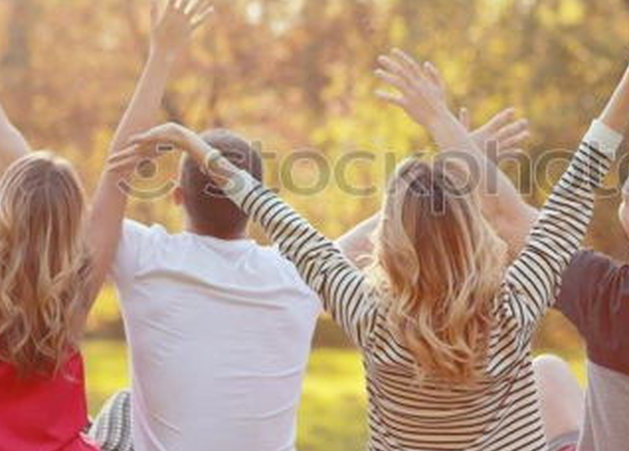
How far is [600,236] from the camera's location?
14741mm

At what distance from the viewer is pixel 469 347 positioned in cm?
398

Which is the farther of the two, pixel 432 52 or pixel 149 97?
pixel 432 52

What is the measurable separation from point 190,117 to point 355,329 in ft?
50.9

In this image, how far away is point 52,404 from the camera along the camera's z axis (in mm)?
4402

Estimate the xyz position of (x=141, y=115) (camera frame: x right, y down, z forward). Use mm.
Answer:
(-539, -343, 4636)

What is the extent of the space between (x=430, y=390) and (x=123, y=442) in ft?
3.64

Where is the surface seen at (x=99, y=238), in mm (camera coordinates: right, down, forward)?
(-640, 37, 4468)

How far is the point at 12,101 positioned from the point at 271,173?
4094 millimetres

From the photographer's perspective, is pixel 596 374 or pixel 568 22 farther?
pixel 568 22

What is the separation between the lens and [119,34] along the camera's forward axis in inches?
832

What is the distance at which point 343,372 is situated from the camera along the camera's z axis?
1613 centimetres

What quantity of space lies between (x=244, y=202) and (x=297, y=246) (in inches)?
8.1

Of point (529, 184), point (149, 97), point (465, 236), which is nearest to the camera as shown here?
point (465, 236)

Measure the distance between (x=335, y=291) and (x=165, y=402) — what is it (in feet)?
2.47

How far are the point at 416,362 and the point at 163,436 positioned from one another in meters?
0.95

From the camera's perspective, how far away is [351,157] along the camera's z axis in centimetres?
1729

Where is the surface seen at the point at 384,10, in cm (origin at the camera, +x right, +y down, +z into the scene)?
(78, -239, 1635)

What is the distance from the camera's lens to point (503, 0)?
1523 cm

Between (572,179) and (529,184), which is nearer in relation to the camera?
(572,179)

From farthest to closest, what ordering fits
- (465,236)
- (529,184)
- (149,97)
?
(529,184), (149,97), (465,236)

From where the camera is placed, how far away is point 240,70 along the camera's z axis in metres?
18.3

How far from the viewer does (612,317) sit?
13.6 ft
